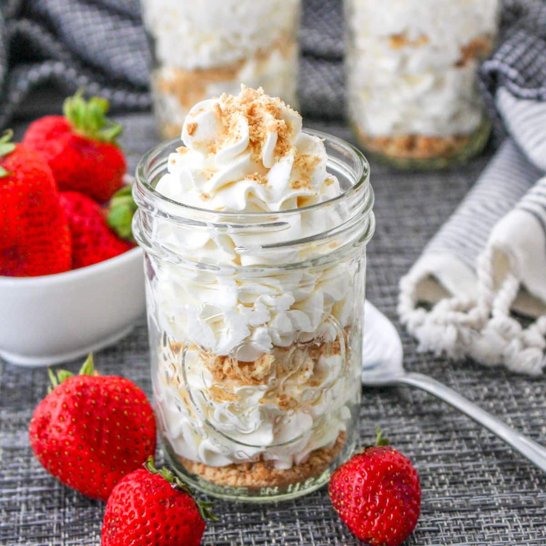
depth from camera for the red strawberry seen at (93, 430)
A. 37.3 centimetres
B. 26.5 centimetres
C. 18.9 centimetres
A
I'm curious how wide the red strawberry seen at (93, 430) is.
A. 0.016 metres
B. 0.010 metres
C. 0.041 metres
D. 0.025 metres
C
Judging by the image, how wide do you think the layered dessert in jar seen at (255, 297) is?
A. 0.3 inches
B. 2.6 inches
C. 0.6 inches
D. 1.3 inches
B
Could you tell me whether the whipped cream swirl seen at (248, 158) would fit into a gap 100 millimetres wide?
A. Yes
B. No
A
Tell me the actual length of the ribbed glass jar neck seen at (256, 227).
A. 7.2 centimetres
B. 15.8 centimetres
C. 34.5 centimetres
A
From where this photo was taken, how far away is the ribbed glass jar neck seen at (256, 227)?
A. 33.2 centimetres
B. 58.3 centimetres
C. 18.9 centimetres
A
